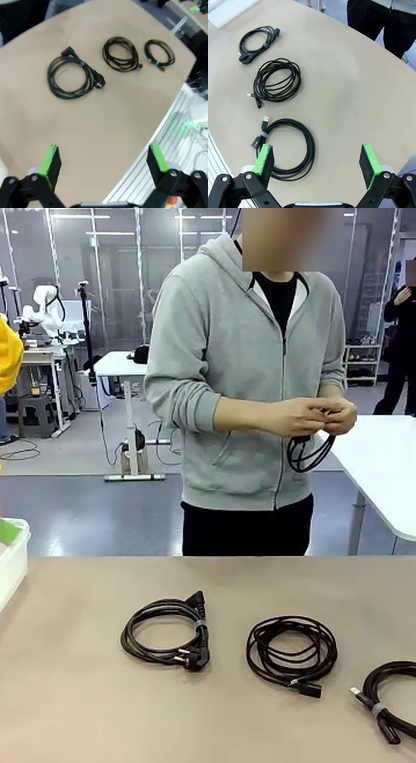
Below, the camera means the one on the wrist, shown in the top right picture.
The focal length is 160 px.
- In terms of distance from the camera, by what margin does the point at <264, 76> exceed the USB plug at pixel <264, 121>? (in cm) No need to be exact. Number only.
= 8
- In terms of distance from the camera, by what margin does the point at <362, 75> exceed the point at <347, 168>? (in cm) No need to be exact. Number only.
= 8
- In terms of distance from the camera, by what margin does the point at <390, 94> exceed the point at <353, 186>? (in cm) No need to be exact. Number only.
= 7
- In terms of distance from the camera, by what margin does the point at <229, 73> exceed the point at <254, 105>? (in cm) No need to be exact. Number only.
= 7
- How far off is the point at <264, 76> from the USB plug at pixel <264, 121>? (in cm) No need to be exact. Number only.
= 16
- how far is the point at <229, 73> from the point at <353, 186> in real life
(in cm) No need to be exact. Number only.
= 54
